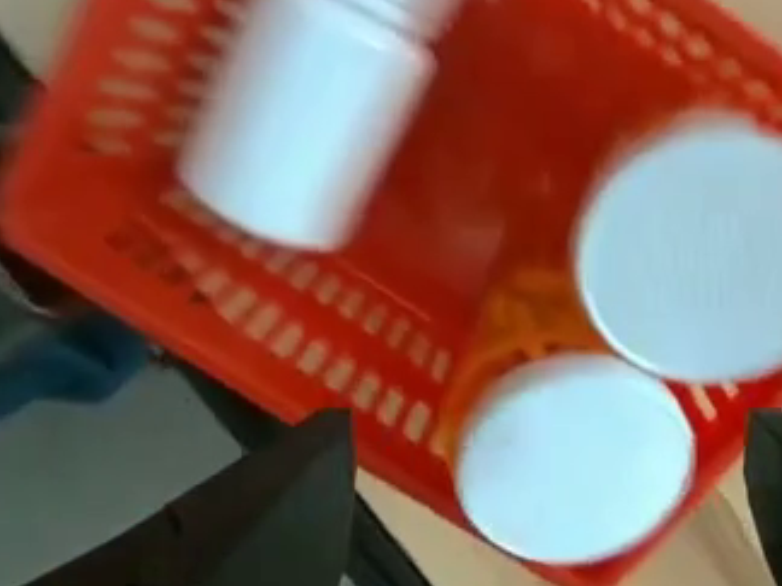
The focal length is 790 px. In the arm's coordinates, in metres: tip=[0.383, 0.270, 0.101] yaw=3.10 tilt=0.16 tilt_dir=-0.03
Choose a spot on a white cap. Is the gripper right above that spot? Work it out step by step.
White cap: pixel (578, 435)
Spot straight below the gripper: (577, 335)
Offset right in the image: about 0.002 m
Offset up in the image: about -0.018 m
Image right, in the arm's axes = (cos(yaw), sin(yaw)) = (cos(3.10), sin(3.10)) = (-0.999, 0.042)
Image up, in the arm's axes = (-sin(yaw), cos(yaw)) = (-0.042, -0.999)
Move = offset right * image right + offset up * image up = 0.002 * (-0.999, 0.042) + (-0.018) * (-0.042, -0.999) = (-0.001, 0.018) m
Goal = tip + move = (0.383, 0.270) + (-0.001, 0.018) = (0.382, 0.288) m
Length of the move = sqrt((-0.001)^2 + 0.018^2) = 0.018 m
Lined up (within 0.02 m)? 0.018 < 0.02, so yes
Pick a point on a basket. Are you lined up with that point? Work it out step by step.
Basket: pixel (319, 314)
Spot straight below the gripper: (577, 335)
Offset right in the image: about -0.063 m
Offset up in the image: about -0.015 m (as if seen from straight overhead; perspective puts the point's pixel above the landing spot)
Image right, in the arm's axes = (cos(yaw), sin(yaw)) = (cos(3.10), sin(3.10)) = (-0.999, 0.042)
Image up, in the arm's axes = (-sin(yaw), cos(yaw)) = (-0.042, -0.999)
Move = offset right * image right + offset up * image up = -0.063 * (-0.999, 0.042) + (-0.015) * (-0.042, -0.999) = (0.064, 0.012) m
Goal = tip + move = (0.383, 0.270) + (0.064, 0.012) = (0.447, 0.282) m
Length of the move = sqrt(0.064^2 + 0.012^2) = 0.065 m
Lined up (within 0.02 m)? 0.065 >= 0.02, so no
